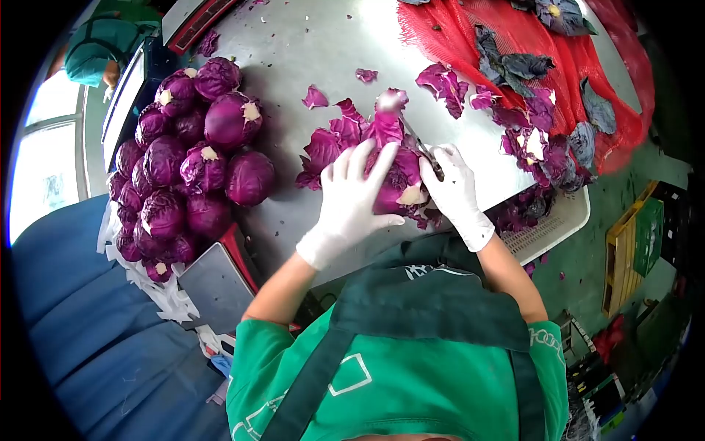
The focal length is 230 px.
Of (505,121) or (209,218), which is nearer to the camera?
(505,121)

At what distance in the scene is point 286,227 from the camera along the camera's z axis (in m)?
0.49

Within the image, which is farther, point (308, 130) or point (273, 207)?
point (273, 207)

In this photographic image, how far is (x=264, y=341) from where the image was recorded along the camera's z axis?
0.24m

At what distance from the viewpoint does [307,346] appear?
0.641ft

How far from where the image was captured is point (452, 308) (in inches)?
8.41

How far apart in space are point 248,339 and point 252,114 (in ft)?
1.26

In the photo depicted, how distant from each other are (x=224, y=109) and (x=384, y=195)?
336 mm

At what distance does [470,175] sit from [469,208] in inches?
1.89

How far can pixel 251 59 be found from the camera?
387 mm

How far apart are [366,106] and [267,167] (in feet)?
0.75

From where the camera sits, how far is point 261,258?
0.53 m

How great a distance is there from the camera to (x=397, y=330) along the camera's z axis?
0.20 m

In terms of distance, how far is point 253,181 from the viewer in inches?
15.16

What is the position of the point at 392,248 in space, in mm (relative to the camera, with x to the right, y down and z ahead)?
(68, 52, 442)

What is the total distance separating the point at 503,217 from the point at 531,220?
0.13 m

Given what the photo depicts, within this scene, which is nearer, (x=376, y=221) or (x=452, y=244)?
(x=376, y=221)

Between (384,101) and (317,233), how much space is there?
0.907 feet

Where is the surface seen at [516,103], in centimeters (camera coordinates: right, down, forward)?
(31.5, -23.7, 32.0)

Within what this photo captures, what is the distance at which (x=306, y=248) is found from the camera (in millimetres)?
290

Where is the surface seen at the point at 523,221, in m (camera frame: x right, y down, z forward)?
(0.665, -0.006, 0.735)
